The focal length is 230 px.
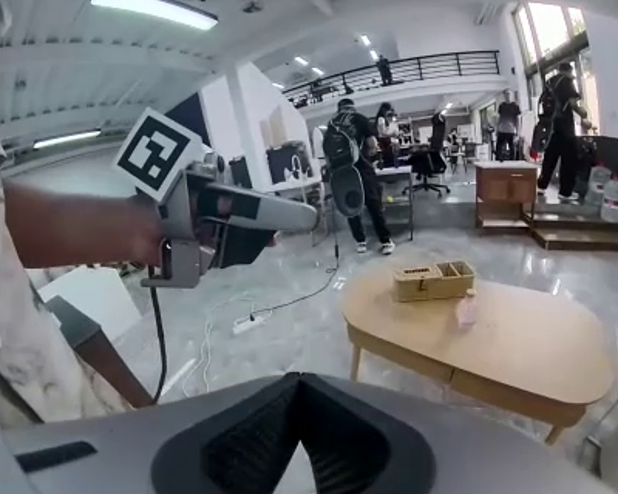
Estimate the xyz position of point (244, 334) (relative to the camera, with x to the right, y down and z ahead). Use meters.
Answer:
(-0.466, 0.633, 1.590)

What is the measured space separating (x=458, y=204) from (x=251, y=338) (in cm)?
276.8

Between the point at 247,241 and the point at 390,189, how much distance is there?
2.910 metres

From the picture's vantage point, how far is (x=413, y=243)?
8.247 ft

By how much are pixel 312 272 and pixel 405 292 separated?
1492 millimetres

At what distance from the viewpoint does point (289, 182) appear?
305.2 cm

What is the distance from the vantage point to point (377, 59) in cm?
679.0

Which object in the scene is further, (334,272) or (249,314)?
(334,272)

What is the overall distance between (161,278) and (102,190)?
19.085 feet

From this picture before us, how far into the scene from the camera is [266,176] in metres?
3.560

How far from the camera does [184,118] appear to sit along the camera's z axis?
4101 millimetres

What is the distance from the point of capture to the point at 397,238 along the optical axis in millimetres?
2705

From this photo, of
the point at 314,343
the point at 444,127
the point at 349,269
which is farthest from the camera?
the point at 444,127

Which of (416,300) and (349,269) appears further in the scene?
(349,269)

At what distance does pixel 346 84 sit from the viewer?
7.577 metres

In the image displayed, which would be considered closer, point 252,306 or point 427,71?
point 252,306

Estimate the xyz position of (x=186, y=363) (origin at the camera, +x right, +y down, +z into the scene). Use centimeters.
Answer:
(-84.3, 79.4, 137.0)

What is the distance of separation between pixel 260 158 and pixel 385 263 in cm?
243.8

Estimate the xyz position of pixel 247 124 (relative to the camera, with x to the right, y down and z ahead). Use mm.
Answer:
(-875, -1803, 3162)

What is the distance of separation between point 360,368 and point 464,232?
2219 millimetres

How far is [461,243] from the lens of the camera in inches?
89.31

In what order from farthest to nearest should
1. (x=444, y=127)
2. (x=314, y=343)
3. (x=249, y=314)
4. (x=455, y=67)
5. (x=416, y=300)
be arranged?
(x=455, y=67) → (x=444, y=127) → (x=249, y=314) → (x=314, y=343) → (x=416, y=300)

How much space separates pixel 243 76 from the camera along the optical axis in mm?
3022
